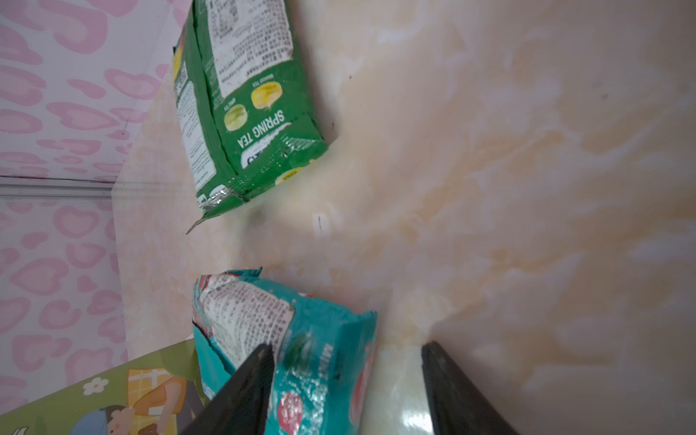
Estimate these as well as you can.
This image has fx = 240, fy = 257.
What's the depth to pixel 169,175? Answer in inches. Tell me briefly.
About 11.4 in from the camera.
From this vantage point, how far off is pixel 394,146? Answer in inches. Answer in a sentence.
The depth is 4.1 in.
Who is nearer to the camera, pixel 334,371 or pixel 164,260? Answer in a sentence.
The nearer one is pixel 334,371.
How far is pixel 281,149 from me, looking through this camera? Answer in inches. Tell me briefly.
Somewhere near 4.9 in.
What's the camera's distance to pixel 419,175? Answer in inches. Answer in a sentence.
Its depth is about 3.8 in.
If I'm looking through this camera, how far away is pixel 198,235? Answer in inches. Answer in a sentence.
It's roughly 9.6 in from the lens.
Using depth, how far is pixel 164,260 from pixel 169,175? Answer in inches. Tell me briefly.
Straight line: 4.3 in.
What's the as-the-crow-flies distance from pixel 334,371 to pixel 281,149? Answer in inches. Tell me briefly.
approx 3.8 in
